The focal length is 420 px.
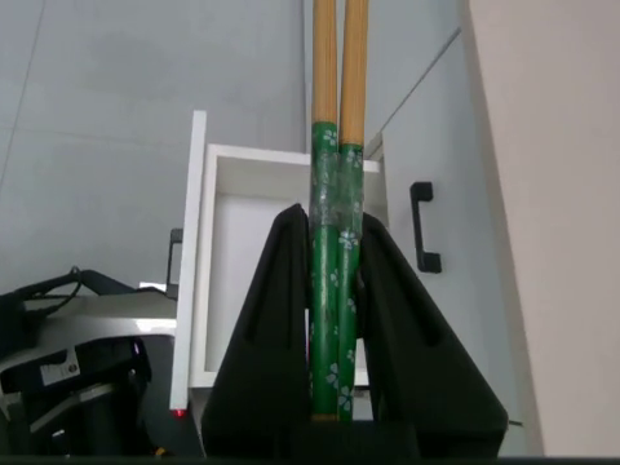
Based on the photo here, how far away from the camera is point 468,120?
404 millimetres

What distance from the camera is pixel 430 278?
45.5 centimetres

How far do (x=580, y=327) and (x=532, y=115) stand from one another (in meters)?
0.181

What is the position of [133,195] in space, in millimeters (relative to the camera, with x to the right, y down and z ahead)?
(-446, -92, 1032)

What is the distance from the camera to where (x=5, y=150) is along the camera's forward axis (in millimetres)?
1008

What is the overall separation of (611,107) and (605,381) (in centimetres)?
25.1

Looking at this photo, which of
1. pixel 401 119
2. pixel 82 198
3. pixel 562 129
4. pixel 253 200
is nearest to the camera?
pixel 562 129

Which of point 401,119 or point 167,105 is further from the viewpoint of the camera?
point 167,105

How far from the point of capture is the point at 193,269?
49.8 cm

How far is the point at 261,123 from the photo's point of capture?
3.738ft

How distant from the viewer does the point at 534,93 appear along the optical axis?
1.226 ft

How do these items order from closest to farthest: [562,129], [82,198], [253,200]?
[562,129]
[253,200]
[82,198]

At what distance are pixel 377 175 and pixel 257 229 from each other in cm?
22.2

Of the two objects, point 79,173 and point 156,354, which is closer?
point 156,354

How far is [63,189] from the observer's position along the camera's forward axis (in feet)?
3.306

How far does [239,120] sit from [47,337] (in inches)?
27.42

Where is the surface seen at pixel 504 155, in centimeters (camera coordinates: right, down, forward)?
(15.9, -6.3, 34.4)

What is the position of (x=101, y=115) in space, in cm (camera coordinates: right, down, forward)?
(-55.1, -30.7, 107.5)

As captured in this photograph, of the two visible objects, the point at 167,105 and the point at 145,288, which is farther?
the point at 167,105

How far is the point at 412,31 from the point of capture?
0.537m

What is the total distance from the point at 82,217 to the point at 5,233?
0.171m

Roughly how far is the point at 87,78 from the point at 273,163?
793mm

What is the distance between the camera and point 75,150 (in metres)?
1.038
